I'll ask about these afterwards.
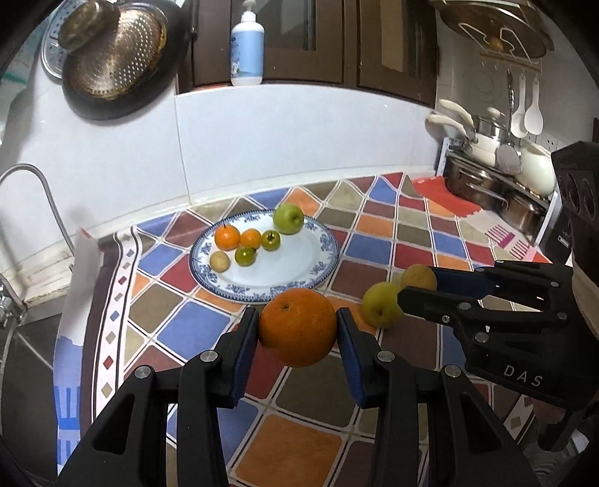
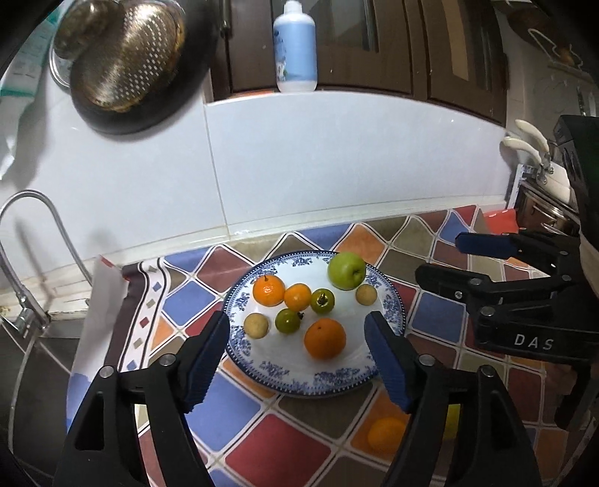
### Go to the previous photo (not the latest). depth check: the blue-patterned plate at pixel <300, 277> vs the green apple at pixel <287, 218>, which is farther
The green apple

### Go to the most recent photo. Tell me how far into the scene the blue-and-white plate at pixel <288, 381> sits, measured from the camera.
7.5in

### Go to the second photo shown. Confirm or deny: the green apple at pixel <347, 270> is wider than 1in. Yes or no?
Yes

